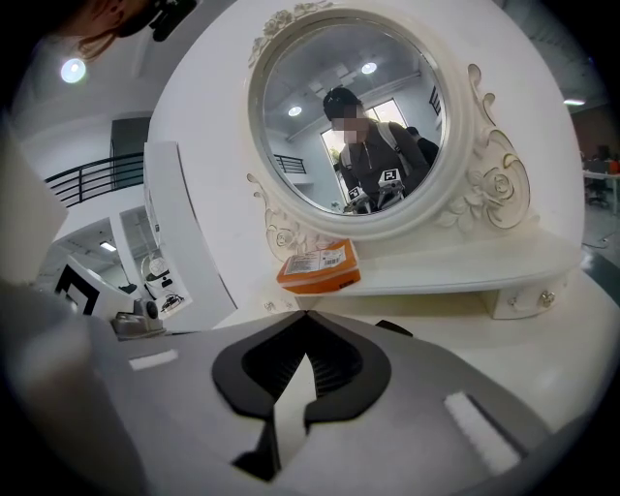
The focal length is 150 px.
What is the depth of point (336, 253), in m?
0.287
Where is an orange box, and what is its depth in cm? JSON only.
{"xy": [330, 269], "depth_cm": 24.4}
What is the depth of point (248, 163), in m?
0.393
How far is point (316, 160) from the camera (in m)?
0.320
